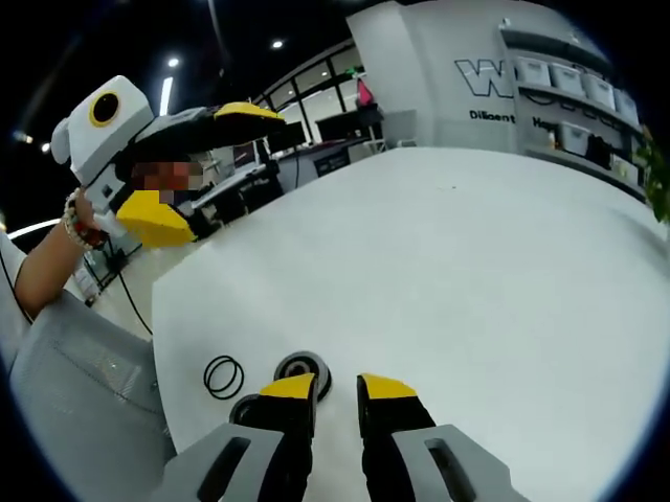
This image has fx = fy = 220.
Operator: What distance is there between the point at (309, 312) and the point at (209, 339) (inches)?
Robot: 5.0
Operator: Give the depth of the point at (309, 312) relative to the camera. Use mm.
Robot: 222
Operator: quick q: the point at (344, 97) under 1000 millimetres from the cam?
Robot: no
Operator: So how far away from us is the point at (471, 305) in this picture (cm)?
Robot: 17.3
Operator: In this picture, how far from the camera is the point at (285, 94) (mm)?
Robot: 3291
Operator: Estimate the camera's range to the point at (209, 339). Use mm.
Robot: 220
